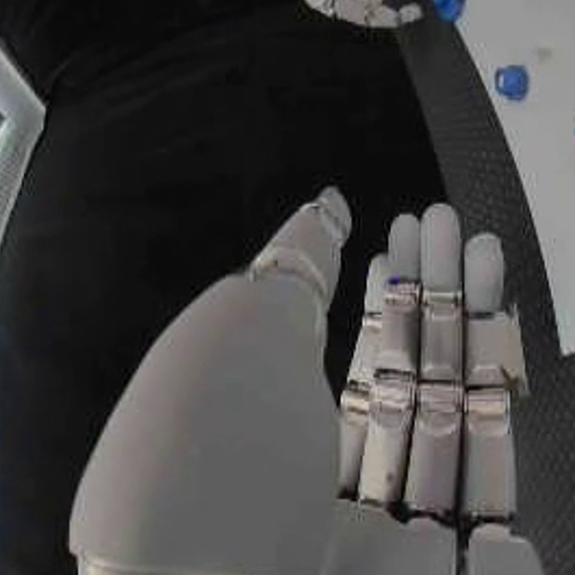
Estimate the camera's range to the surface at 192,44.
That's 43.5 in.
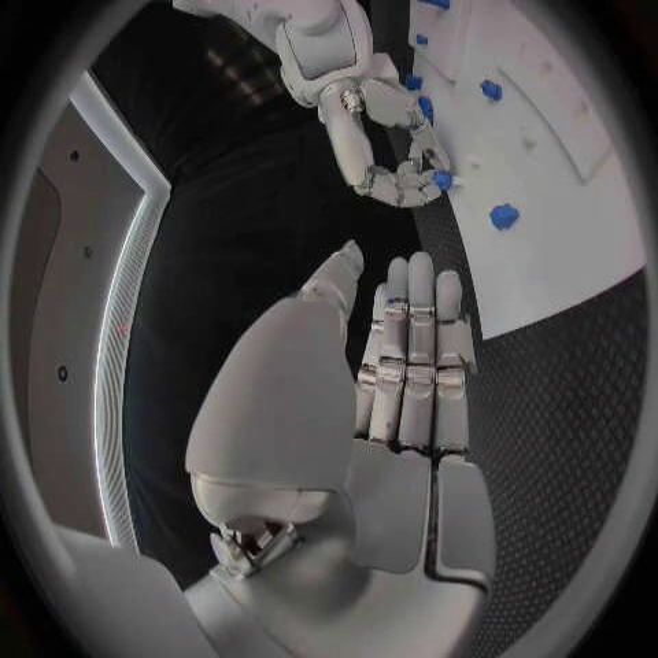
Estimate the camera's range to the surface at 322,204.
That's 29.5 in.
